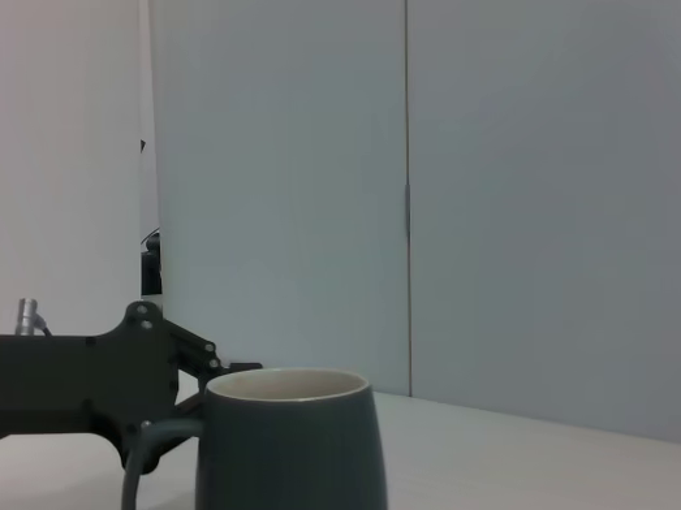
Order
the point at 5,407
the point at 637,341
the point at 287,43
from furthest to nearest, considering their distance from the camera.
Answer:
the point at 287,43 > the point at 637,341 > the point at 5,407

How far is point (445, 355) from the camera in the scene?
27.76 inches

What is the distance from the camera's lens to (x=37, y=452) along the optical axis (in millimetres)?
558

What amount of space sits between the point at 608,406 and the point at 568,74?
0.257m

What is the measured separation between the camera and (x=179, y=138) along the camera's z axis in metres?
0.923

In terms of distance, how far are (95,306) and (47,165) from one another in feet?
0.571

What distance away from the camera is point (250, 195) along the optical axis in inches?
33.55

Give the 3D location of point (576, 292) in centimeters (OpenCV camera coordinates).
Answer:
(18.4, 2.9, 62.4)

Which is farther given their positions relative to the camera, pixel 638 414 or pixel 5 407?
pixel 638 414

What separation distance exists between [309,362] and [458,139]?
0.282m

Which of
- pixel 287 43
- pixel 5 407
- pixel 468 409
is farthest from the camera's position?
pixel 287 43

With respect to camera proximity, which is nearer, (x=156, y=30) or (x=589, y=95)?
(x=589, y=95)

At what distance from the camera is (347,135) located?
2.488 ft

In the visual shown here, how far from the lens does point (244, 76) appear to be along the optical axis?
0.844 metres

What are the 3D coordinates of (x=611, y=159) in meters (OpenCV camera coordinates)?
(0.203, -0.072, 0.600)

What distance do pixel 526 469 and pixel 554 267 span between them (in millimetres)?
180

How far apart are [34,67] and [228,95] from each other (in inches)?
8.19

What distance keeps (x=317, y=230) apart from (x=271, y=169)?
0.295 feet

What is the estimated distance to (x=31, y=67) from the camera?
844 millimetres

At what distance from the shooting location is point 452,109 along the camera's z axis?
26.86 inches

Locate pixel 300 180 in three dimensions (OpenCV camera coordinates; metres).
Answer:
(-0.041, -0.077, 0.803)

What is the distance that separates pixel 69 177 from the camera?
35.01 inches
